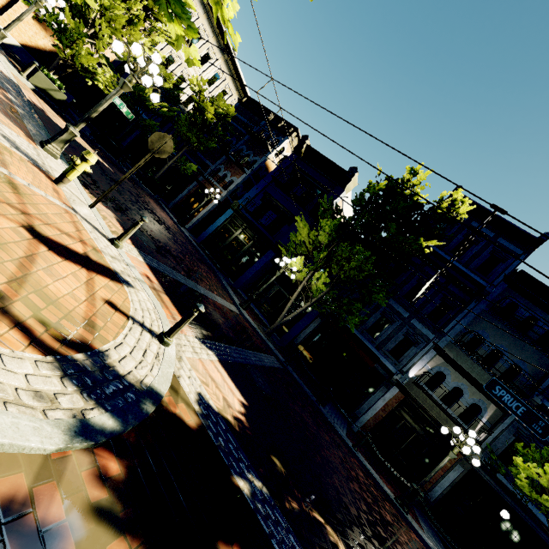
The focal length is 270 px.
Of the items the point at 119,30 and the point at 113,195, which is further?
the point at 119,30

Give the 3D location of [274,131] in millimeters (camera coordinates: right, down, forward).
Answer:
(-36, -11918, 22906)

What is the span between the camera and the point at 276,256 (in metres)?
18.6

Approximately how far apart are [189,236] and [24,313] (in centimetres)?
1662

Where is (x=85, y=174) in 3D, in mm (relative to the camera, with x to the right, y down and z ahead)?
(-6067, -3205, 8805)

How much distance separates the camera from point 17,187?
14.0 ft

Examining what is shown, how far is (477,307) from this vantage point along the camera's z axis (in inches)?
579

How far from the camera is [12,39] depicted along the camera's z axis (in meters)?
15.7

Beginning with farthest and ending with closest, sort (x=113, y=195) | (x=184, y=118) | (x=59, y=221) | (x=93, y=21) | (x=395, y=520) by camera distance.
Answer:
(x=184, y=118) > (x=93, y=21) > (x=113, y=195) > (x=395, y=520) > (x=59, y=221)

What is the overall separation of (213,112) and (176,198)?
317 inches

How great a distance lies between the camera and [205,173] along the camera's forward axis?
2319cm

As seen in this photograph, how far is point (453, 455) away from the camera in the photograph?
9758mm

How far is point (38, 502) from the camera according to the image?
5.61 feet

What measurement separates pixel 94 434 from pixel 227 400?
9.62ft

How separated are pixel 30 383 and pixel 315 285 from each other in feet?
36.7

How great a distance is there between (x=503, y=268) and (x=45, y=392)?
19.4 metres

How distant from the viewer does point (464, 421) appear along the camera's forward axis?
12.3 metres

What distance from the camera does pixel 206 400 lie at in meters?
4.35

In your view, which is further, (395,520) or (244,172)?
(244,172)

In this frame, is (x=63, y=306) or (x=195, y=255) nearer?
(x=63, y=306)

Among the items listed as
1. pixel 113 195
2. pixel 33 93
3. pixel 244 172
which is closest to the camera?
pixel 113 195

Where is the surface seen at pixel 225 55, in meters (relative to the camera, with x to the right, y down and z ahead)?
(-4.44, -19.72, 24.70)

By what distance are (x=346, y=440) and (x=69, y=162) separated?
13246 mm
